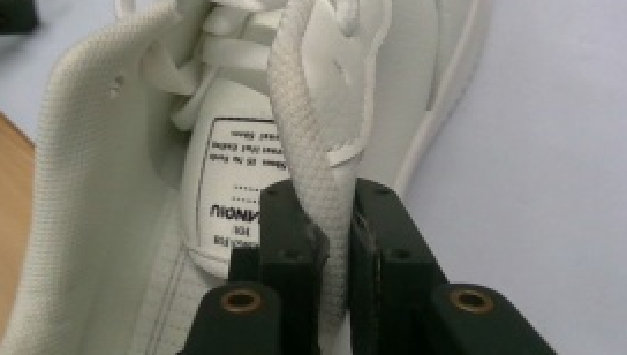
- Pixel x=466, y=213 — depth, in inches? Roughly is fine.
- ~7 inches
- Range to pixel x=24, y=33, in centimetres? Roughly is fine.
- ~28 centimetres
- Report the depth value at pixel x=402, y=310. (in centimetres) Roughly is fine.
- ~8 centimetres
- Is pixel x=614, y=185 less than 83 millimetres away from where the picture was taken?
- no
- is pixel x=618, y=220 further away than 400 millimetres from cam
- no
